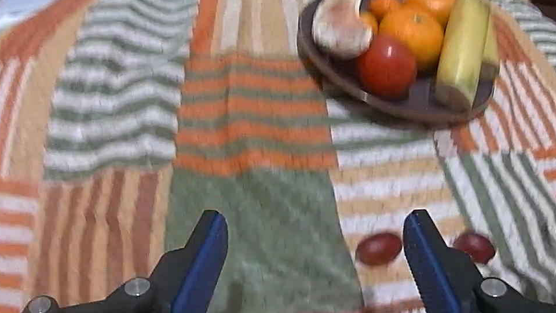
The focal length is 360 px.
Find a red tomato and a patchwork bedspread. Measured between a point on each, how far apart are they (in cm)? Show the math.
Red tomato: at (385, 67), depth ≈ 25.8 cm
Patchwork bedspread: at (160, 96), depth ≈ 25.0 cm
Difference across the image ≈ 17.0 cm
Depth difference = 25.8 − 25.0 = 0.8 cm
Straight-line distance = √(difference across the image² + depth difference²) = √(17.0² + 0.8²) = 17.0 cm
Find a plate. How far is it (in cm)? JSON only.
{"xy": [420, 106], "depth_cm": 28.6}
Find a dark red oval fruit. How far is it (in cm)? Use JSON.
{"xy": [472, 243], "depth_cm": 20.2}
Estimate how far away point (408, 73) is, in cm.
26.4
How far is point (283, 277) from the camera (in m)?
0.185
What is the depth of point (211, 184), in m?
0.221
